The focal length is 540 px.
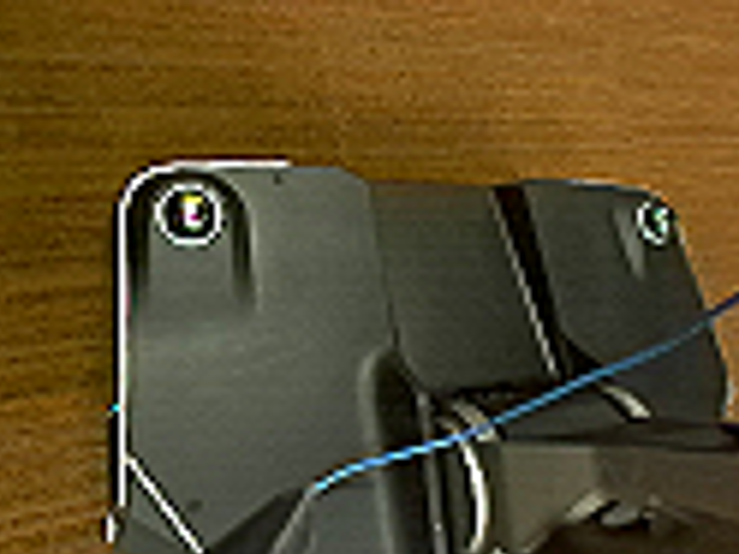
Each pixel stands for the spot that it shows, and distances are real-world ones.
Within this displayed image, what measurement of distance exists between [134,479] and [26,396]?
0.34m

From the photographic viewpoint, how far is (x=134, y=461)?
39.6 centimetres

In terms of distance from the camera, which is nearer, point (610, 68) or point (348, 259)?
point (348, 259)

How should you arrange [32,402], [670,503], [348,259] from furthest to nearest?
1. [32,402]
2. [348,259]
3. [670,503]

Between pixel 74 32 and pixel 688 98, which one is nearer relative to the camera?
pixel 74 32

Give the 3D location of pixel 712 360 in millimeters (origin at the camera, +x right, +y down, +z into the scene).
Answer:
(406, 99, 627)

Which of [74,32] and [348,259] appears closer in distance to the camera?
[348,259]

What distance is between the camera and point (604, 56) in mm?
1020

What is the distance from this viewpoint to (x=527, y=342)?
1.882 ft

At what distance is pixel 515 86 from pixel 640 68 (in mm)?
297

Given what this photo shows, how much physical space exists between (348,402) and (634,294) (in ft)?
1.21

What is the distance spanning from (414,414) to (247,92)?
581 mm

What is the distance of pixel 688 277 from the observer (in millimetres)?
655

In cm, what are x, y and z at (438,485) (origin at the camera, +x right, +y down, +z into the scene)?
(5.3, 16.0, 41.2)

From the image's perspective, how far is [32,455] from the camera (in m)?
0.64

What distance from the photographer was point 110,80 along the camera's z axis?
29.71 inches

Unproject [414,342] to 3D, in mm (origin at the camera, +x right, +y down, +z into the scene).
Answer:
(44, 64, 528)

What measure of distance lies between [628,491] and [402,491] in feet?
0.62

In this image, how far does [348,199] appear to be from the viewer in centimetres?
52.5

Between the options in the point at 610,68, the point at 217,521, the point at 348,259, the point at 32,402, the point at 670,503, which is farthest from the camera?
the point at 610,68

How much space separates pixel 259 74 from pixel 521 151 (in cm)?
45.6

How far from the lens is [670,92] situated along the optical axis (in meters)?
1.06

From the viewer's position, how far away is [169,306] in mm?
440
